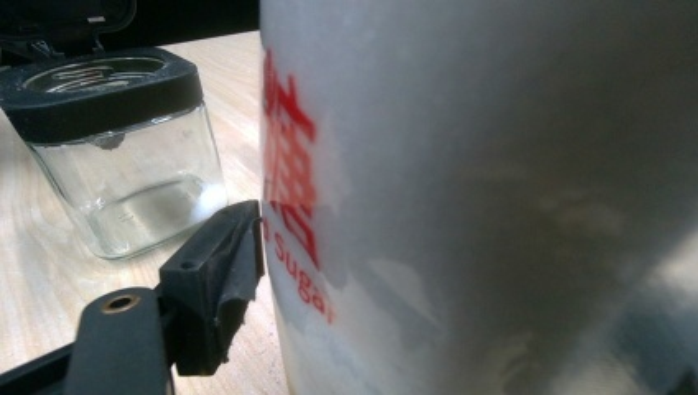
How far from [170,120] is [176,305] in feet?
0.375

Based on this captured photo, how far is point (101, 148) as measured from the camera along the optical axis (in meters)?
0.148

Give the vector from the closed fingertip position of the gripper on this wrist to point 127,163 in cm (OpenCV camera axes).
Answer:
(-10.7, -2.1, 4.6)

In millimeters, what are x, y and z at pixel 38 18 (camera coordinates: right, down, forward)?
(-156, -90, 180)

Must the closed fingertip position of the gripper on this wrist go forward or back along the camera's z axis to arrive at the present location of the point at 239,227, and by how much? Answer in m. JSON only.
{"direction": "back", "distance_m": 0.022}

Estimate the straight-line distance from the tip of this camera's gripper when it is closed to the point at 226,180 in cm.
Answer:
16.0

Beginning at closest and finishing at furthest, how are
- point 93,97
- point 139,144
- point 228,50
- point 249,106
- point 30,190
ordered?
point 93,97
point 139,144
point 30,190
point 249,106
point 228,50

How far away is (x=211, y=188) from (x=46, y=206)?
0.116 metres

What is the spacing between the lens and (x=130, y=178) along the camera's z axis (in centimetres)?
16.3

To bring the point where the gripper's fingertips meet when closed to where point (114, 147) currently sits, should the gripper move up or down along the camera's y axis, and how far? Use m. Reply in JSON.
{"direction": "up", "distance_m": 0.028}

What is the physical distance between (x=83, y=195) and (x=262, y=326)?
9.8cm

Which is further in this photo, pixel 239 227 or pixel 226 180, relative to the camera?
pixel 226 180

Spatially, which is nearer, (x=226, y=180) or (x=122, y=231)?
(x=122, y=231)

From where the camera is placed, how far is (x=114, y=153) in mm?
152

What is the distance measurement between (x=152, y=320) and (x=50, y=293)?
0.149 metres

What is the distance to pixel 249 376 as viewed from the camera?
0.442ft

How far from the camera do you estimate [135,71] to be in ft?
0.588

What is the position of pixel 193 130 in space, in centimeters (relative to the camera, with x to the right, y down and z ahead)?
(-7.4, -3.2, 17.0)

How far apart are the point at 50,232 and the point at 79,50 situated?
10.2cm

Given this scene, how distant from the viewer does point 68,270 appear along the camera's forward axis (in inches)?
6.97

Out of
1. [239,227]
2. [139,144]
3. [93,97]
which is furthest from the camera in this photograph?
[139,144]

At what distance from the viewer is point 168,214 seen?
0.183 meters

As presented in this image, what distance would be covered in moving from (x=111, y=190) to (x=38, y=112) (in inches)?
1.66

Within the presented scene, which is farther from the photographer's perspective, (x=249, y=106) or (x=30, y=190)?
(x=249, y=106)

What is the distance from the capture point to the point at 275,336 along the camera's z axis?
148 millimetres

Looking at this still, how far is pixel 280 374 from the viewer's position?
135mm

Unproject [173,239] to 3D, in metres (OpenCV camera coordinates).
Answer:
(-0.093, 0.023, 0.190)
